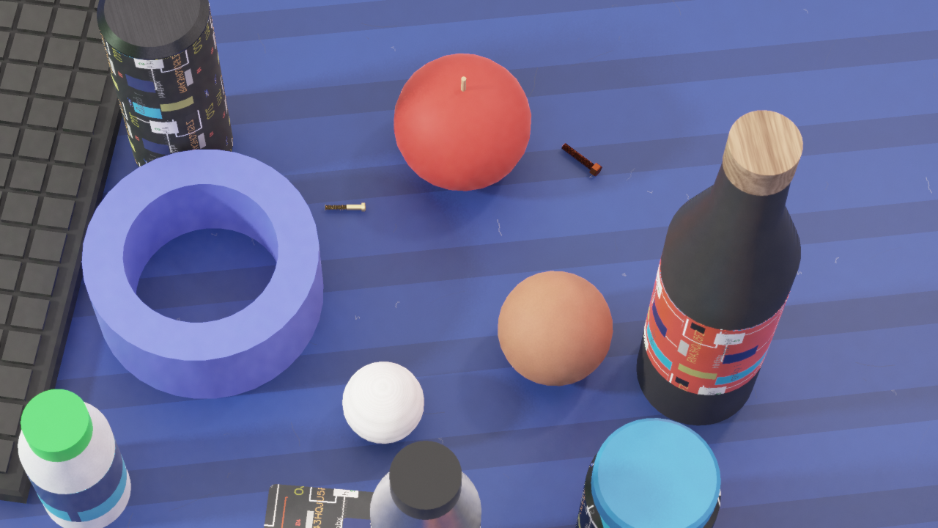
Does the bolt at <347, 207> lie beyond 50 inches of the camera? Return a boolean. false
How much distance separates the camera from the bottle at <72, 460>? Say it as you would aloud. thirty-five inches
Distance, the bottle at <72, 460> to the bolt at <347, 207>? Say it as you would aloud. nine inches
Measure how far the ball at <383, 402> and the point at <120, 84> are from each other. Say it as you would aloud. eight inches
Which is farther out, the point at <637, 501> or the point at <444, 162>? the point at <444, 162>
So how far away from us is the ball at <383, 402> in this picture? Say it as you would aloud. thirty-seven inches
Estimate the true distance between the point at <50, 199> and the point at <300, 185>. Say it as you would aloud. five inches
